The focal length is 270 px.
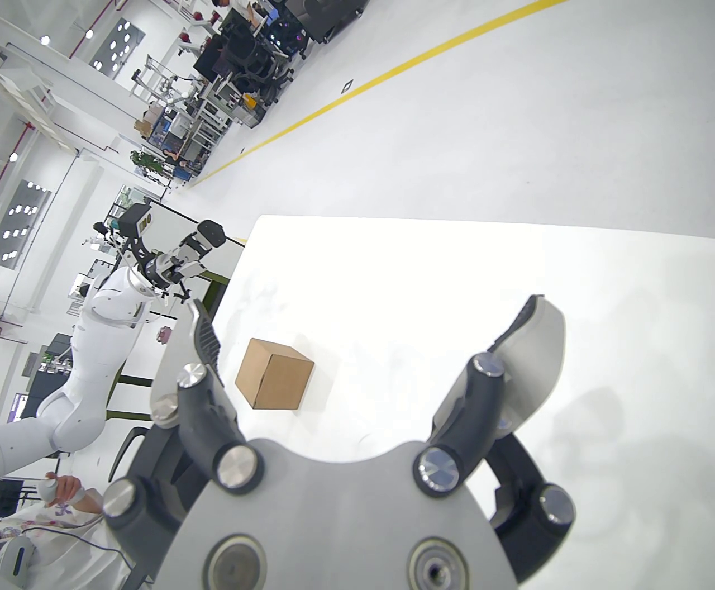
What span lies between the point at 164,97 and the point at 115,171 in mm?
2005

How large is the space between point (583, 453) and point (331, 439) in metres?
0.286

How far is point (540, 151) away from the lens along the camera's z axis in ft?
3.056

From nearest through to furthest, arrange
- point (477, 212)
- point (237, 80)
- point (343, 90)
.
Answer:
point (477, 212)
point (343, 90)
point (237, 80)

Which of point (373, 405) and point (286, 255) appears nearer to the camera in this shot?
point (373, 405)

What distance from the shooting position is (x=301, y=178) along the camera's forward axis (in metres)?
2.246

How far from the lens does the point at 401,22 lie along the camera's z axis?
6.958 feet

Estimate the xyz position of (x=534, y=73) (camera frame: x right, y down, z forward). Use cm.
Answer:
(77.6, -87.8, 106.3)

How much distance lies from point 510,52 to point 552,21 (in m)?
0.207

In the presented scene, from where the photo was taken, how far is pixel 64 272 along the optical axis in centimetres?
464.8

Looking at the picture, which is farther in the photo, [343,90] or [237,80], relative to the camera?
[237,80]

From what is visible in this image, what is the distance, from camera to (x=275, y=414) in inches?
18.26

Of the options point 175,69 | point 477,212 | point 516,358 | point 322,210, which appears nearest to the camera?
point 516,358

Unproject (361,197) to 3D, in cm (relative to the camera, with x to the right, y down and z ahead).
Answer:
(4.7, -48.9, 158.8)

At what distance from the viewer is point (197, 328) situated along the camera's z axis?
0.323ft

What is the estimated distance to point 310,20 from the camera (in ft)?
8.690

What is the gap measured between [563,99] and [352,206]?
1.075 meters

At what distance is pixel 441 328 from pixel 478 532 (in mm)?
272

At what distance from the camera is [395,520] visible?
0.049 m

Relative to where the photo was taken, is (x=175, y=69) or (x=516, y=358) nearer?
(x=516, y=358)

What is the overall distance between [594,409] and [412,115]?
5.658 feet

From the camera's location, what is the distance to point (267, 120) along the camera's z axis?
3770 millimetres

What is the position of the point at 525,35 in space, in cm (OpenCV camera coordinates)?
(82.8, -116.4, 116.6)
